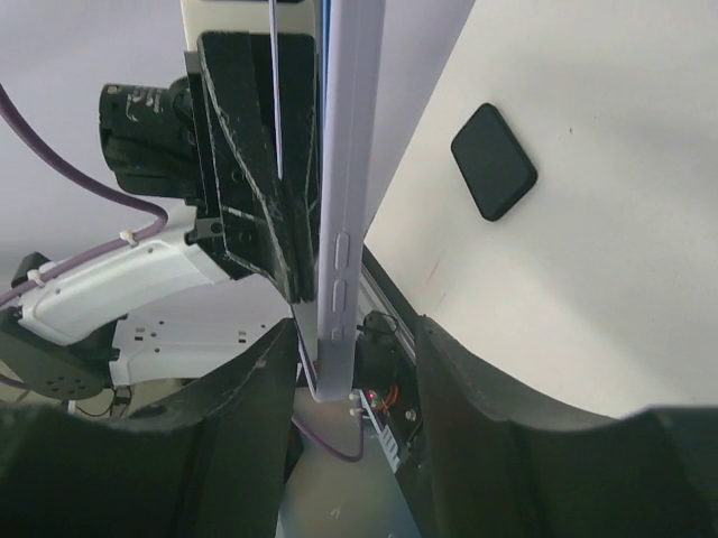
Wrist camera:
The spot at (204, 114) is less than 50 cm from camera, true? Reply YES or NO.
YES.

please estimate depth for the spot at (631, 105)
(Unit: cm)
~37.5 cm.

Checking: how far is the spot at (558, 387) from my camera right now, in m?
~0.379 m.

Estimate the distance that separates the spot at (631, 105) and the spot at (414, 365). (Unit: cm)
~35.8 cm.

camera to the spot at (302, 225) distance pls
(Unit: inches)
~6.5 in.

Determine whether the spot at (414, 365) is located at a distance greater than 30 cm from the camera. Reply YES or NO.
YES.

